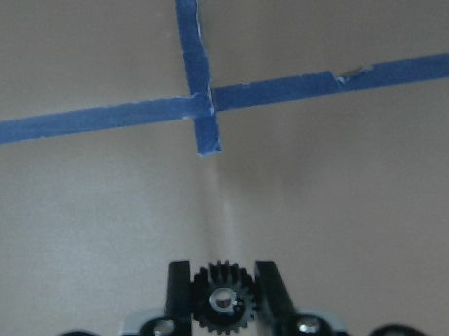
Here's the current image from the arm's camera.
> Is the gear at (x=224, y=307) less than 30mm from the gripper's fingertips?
Yes.
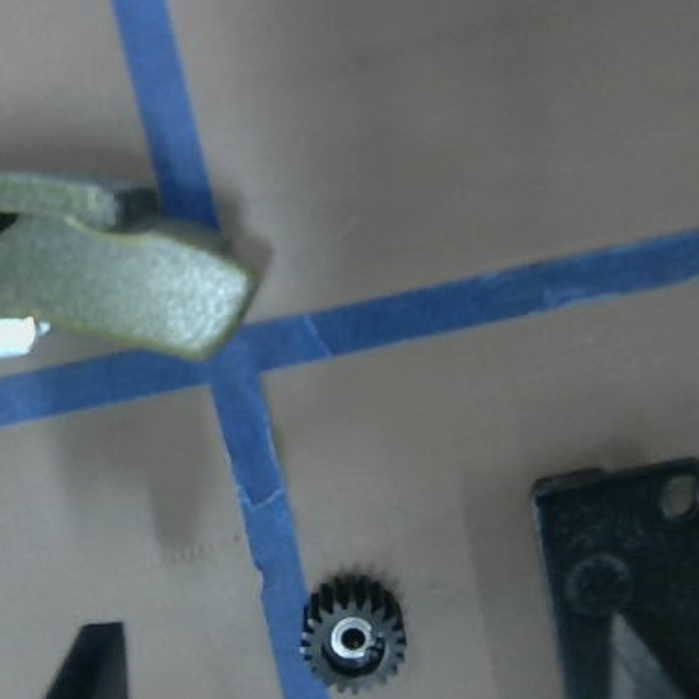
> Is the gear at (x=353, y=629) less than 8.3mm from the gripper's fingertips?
No.
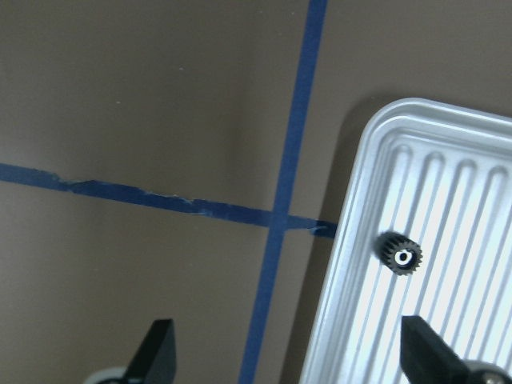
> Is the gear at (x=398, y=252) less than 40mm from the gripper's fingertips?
No.
